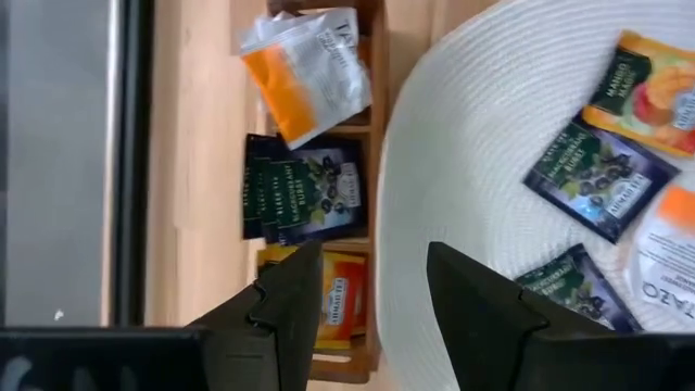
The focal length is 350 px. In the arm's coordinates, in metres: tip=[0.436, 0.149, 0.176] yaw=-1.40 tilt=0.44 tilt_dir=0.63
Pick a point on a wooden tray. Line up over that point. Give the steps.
Wooden tray: pixel (371, 130)
Where the gripper would land: (407, 231)
Offset right in the picture ~ -0.020 m
Offset up in the picture ~ 0.067 m
Picture right, in the arm's axes = (cos(yaw), sin(yaw)) = (cos(-1.40), sin(-1.40)) = (0.170, -0.985)
Picture up, in the arm's axes = (-sin(yaw), cos(yaw)) = (0.985, 0.170)
Move = offset right * picture right + offset up * picture up = -0.020 * (0.170, -0.985) + 0.067 * (0.985, 0.170) = (0.063, 0.031) m
Target = tip + move = (0.436, 0.149) + (0.063, 0.031) = (0.499, 0.180) m
Length of the move = sqrt(0.063**2 + 0.031**2) = 0.070 m
Lined up already (within 0.02 m)? 0.070 >= 0.02, so no
